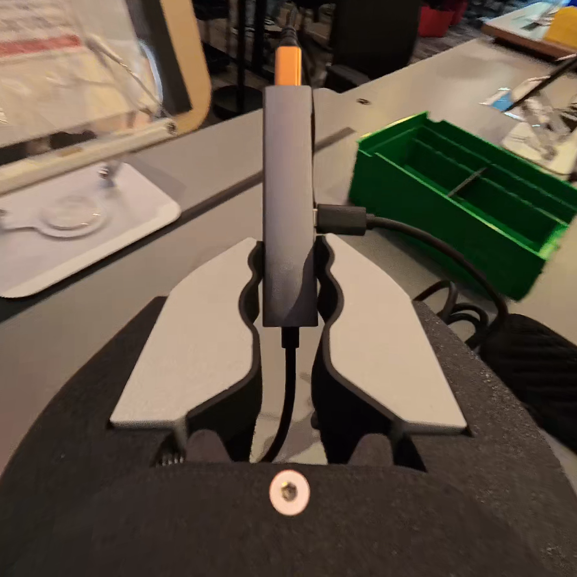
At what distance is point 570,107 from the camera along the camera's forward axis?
104.8 cm

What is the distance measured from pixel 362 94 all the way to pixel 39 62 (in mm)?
830

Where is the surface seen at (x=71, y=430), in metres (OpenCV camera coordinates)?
(-0.040, 0.026, 0.064)

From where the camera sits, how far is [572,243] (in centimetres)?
55.5

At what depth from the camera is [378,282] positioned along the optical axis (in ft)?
0.33

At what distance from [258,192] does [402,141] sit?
27.3 centimetres

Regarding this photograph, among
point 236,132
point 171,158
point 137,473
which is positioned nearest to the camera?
point 137,473

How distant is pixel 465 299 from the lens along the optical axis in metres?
0.44

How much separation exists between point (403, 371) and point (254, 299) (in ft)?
0.15

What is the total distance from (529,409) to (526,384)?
0.03 m

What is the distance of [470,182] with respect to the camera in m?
0.55

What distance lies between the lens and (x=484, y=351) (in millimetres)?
386

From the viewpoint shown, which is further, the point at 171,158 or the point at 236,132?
the point at 236,132

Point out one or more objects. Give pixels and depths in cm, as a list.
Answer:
- hub (286, 193): 13.1 cm
- table (30, 328): 33.5 cm

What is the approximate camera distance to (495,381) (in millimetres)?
72

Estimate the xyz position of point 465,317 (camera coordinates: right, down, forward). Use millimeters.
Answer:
(228, 35, 421)

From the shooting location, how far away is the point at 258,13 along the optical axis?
210.6 cm

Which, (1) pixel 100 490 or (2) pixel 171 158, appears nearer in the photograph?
(1) pixel 100 490
